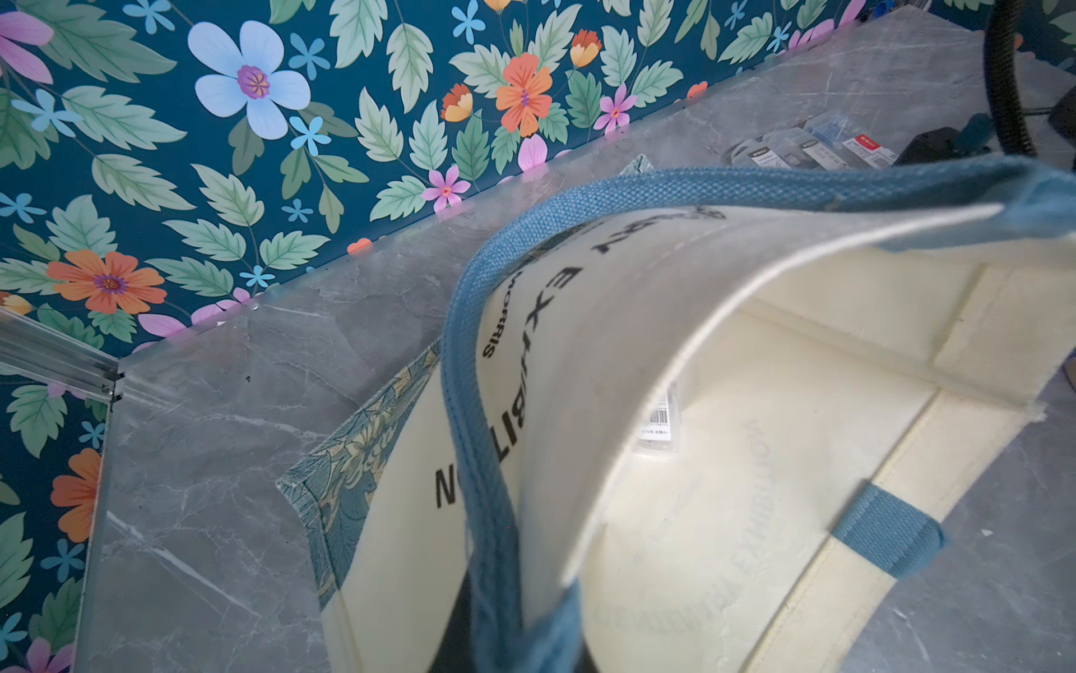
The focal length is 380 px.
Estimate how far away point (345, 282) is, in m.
0.460
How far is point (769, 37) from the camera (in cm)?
51.6
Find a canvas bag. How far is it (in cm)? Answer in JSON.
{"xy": [726, 552], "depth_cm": 23.9}
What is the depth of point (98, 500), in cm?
38.1
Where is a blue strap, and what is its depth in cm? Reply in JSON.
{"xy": [883, 529], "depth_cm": 22.9}
